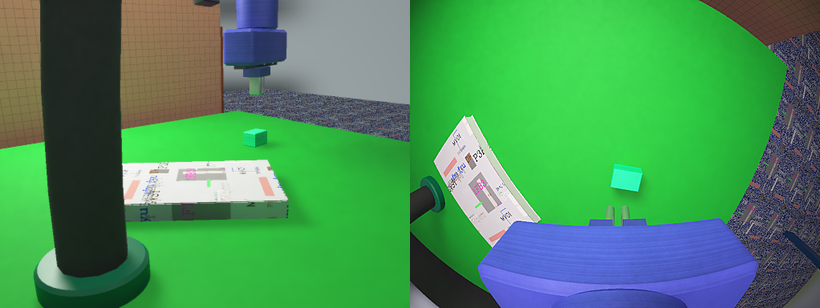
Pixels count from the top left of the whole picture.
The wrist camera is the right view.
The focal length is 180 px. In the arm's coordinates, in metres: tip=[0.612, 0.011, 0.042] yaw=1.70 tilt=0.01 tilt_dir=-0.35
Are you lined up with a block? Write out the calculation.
Block: pixel (626, 177)
Where the gripper would land: (617, 186)
Gap right in the image ≈ 0.012 m
Gap up in the image ≈ 0.012 m
Image right, in the arm's axes = (cos(yaw), sin(yaw)) = (cos(1.70), sin(1.70)) = (-0.129, 0.992)
Image up, in the arm's axes = (-sin(yaw), cos(yaw)) = (-0.992, -0.129)
Move = gap right * image right + gap up * image up = 0.012 * (-0.129, 0.992) + 0.012 * (-0.992, -0.129) = (-0.013, 0.010) m
Target = tip + move = (0.612, 0.011) + (-0.013, 0.010) = (0.599, 0.021) m
Length of the move = sqrt((-0.013)^2 + 0.010^2) = 0.016 m
Lined up (within 0.02 m)? 0.016 < 0.02, so yes
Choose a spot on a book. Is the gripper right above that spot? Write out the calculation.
Book: pixel (481, 183)
Where the gripper would land: (617, 186)
Gap right in the image ≈ -0.226 m
Gap up in the image ≈ -0.004 m
Image right, in the arm's axes = (cos(yaw), sin(yaw)) = (cos(1.70), sin(1.70)) = (-0.129, 0.992)
Image up, in the arm's axes = (-sin(yaw), cos(yaw)) = (-0.992, -0.129)
Move = gap right * image right + gap up * image up = -0.226 * (-0.129, 0.992) + (-0.004) * (-0.992, -0.129) = (0.033, -0.224) m
Target = tip + move = (0.612, 0.011) + (0.033, -0.224) = (0.645, -0.213) m
Length of the move = sqrt(0.033^2 + (-0.224)^2) = 0.226 m
Lined up (within 0.02 m)? 0.226 >= 0.02, so no
